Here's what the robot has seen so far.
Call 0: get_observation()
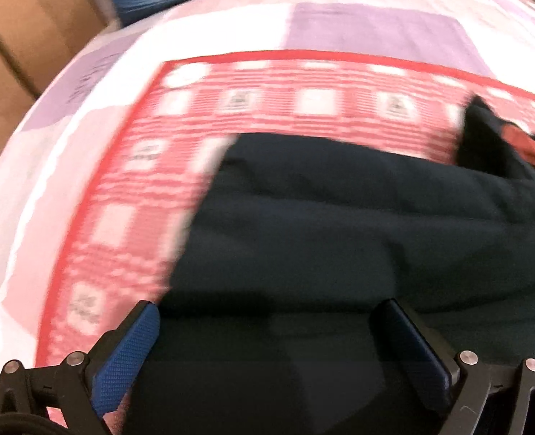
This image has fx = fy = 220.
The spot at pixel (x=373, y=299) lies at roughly 9.6 centimeters from the camera.
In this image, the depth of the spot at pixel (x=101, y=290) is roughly 12.6 centimeters.
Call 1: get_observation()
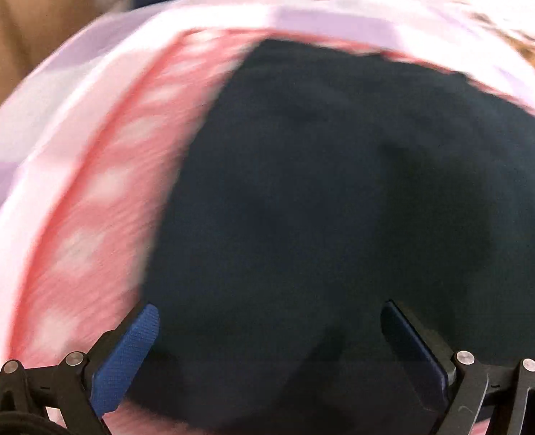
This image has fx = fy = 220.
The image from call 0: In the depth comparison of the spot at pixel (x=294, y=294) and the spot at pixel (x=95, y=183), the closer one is the spot at pixel (x=294, y=294).
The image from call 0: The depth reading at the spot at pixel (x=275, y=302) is 9.9 centimeters.
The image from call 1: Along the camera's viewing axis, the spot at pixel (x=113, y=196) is 15.1 centimeters out.
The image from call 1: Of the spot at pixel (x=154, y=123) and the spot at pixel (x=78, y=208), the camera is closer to the spot at pixel (x=78, y=208).
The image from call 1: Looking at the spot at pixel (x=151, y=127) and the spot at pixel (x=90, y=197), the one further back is the spot at pixel (x=151, y=127).
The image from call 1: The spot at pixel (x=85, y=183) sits 15.7 centimeters from the camera.
